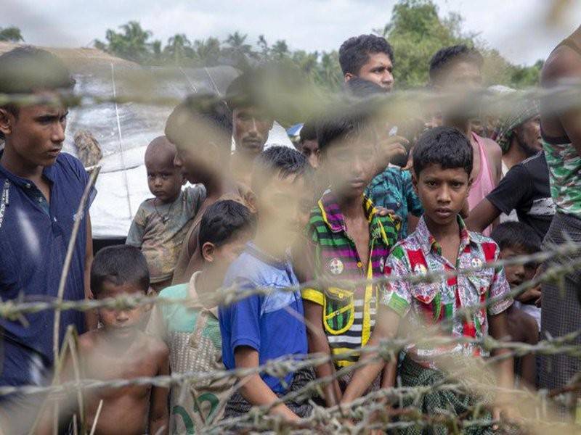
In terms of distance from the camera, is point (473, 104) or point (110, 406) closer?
point (473, 104)

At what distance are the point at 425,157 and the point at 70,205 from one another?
1.06 metres

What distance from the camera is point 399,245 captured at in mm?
2398

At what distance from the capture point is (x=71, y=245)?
4.46 feet

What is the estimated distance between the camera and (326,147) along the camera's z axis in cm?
249

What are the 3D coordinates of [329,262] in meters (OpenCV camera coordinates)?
(0.11, 0.13, 2.40)

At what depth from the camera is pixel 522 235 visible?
3.00 meters

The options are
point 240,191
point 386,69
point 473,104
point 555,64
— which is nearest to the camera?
point 473,104

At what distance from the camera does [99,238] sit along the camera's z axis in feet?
15.0

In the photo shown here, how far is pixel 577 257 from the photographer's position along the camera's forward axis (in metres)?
2.04

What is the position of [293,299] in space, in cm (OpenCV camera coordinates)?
(1, 22, 226)

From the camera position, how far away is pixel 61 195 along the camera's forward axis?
7.98ft

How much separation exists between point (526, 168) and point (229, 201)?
1.10 meters

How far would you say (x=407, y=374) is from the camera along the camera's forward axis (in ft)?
7.66

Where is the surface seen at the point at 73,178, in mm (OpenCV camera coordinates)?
(-662, -119, 2537)

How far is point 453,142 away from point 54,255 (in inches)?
47.5

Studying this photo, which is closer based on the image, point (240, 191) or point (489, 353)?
point (489, 353)

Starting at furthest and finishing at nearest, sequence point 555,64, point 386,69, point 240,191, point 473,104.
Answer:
point 386,69 > point 240,191 > point 555,64 > point 473,104

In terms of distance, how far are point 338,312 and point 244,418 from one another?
121 centimetres

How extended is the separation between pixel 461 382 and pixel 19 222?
1302 millimetres

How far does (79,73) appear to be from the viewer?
982mm

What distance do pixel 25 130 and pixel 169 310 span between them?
28.4 inches

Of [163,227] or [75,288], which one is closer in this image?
[75,288]
